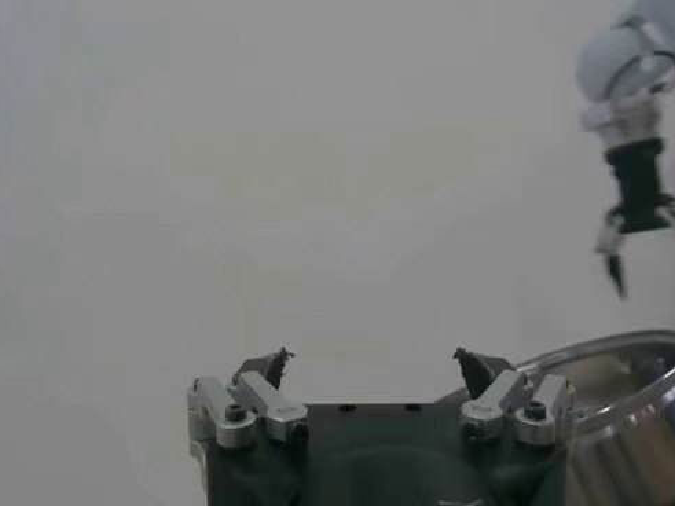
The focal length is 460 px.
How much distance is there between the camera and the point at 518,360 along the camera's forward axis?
2.635 feet

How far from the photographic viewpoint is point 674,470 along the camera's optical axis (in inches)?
12.13

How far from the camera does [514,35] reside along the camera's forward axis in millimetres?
944

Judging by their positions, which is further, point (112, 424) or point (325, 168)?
point (325, 168)

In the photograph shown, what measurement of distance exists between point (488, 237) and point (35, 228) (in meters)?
0.76

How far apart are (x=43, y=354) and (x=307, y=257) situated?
0.42m

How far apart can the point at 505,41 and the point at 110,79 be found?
2.490 ft

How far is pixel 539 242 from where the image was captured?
0.87 m

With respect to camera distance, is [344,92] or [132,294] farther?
[344,92]

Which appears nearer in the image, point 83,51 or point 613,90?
point 613,90

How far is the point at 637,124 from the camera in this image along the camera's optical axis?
53.0 centimetres

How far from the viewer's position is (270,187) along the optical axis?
0.78 m

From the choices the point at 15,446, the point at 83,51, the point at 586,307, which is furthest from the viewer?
the point at 586,307

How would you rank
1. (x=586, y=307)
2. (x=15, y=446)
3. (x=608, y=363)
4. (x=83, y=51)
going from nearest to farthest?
1. (x=608, y=363)
2. (x=15, y=446)
3. (x=83, y=51)
4. (x=586, y=307)

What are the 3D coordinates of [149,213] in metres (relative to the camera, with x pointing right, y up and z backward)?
(-0.301, 0.062, -0.732)

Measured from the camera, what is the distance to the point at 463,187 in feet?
2.81

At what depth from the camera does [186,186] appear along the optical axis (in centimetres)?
75.1

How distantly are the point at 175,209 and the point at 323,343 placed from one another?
32.5 cm

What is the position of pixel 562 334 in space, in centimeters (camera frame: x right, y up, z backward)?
(42.1, -15.2, -83.2)

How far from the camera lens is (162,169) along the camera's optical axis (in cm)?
74.7

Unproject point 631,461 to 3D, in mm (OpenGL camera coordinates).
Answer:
(206, -145, -308)

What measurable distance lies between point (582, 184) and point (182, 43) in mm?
811

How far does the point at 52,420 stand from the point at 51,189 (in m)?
0.35
